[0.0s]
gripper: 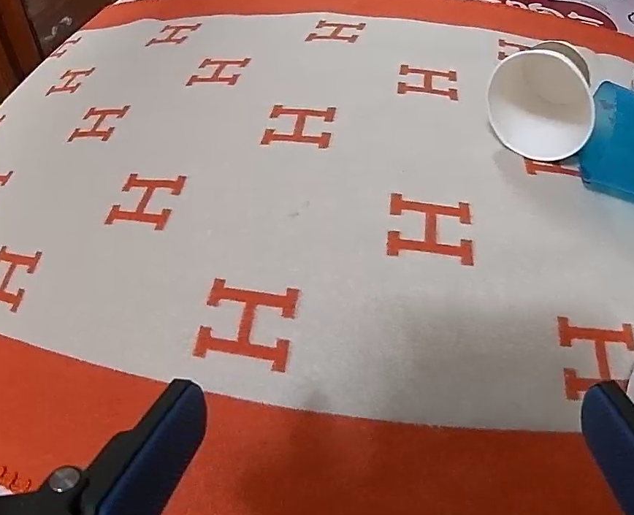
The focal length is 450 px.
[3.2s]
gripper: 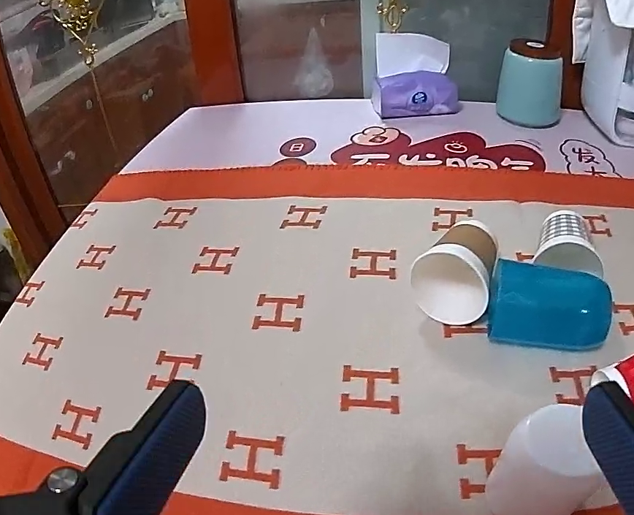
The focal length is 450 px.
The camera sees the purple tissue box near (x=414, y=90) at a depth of 69.0 centimetres.
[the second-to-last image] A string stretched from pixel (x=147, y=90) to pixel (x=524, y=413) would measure 35.6 centimetres.
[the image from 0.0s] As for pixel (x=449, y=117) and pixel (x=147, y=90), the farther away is pixel (x=147, y=90).
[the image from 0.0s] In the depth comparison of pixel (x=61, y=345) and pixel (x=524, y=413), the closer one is pixel (x=524, y=413).
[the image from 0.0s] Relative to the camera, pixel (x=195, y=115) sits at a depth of 31.3 centimetres.
